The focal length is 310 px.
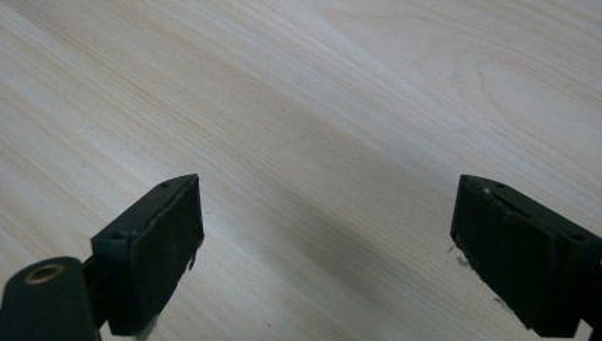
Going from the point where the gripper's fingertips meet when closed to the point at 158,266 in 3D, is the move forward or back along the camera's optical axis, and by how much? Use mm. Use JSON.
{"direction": "back", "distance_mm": 42}

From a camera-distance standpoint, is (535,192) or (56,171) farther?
(56,171)

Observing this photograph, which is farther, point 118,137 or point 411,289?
point 118,137

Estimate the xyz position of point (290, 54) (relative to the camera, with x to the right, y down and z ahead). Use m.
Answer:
(-0.006, -0.063, 0.169)

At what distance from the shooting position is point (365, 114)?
0.16 metres

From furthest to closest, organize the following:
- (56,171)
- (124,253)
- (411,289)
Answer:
(56,171)
(411,289)
(124,253)

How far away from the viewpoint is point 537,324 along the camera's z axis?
66mm

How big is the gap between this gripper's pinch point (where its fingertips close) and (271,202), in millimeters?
50

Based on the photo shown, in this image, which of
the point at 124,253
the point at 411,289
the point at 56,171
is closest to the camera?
the point at 124,253

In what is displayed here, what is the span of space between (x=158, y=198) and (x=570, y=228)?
9.4cm

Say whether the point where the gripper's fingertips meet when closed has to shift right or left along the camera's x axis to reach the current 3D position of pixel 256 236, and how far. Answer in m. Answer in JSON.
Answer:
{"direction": "left", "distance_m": 0.031}

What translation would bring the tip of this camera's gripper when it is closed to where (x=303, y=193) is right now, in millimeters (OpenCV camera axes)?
(-8, 5, 43)

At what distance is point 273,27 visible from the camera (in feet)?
0.57

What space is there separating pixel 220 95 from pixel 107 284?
0.12 metres

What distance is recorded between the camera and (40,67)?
0.18 m

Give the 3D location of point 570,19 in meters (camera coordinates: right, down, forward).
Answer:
(0.140, -0.079, 0.160)

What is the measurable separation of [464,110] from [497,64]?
0.101 ft

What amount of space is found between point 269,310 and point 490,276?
10.1cm

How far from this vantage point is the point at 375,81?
163 millimetres

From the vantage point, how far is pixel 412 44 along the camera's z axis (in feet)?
0.54

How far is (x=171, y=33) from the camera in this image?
0.18 meters

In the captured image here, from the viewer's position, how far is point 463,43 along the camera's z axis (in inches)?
6.41

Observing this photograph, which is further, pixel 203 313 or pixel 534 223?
pixel 203 313

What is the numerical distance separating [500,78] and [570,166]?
0.177 ft

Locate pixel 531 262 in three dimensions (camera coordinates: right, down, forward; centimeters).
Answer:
(5.0, 2.0, 6.7)

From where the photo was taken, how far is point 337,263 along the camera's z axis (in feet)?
0.49

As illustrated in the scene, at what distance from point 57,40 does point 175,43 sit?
73 millimetres
